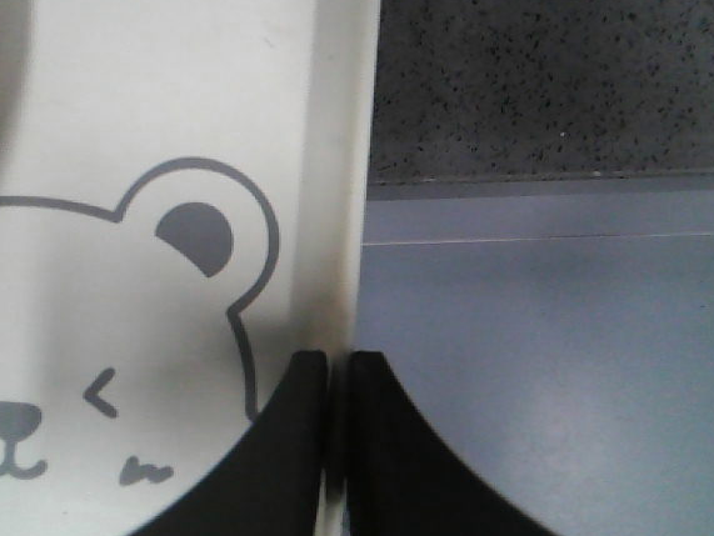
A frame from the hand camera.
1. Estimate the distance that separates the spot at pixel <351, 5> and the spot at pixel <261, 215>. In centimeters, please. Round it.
About 5 cm.
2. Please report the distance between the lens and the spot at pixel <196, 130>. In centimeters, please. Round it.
It's 14 cm away.
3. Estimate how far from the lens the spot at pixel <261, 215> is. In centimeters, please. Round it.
Close to 14 cm.
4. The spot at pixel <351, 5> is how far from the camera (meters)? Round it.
I'd estimate 0.14 m.
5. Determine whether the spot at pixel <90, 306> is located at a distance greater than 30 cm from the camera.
No.
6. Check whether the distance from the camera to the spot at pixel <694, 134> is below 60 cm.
Yes.
